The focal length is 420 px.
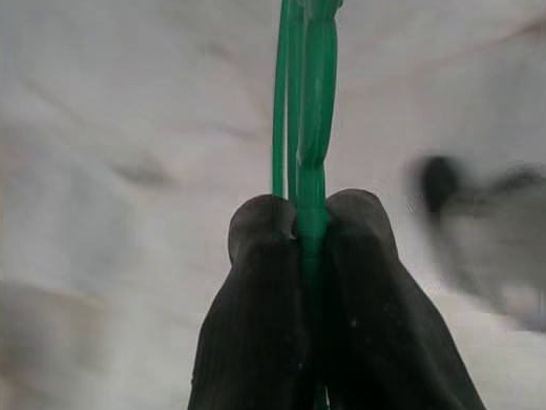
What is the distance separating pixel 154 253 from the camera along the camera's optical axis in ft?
2.463

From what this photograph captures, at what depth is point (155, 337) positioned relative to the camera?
30.07 inches

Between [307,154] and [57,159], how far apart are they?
83.2 centimetres

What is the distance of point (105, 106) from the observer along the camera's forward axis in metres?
0.772

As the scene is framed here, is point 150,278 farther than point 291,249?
Yes

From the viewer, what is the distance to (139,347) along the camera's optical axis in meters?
0.774

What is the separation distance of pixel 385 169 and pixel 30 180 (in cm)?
66.5

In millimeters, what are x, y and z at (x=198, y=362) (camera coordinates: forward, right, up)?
(66, -11, -25)

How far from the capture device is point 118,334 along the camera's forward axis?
784 mm

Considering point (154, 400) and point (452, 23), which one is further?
point (154, 400)

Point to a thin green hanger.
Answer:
(310, 80)

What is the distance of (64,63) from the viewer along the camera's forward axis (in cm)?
79.1

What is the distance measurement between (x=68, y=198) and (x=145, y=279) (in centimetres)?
21.6

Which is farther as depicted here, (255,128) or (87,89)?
(87,89)

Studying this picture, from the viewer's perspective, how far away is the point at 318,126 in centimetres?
7.7

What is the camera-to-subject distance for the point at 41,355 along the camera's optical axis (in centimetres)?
83.5

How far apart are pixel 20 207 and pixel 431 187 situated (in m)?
0.754

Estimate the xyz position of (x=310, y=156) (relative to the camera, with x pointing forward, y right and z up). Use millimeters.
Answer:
(80, 7, 9)
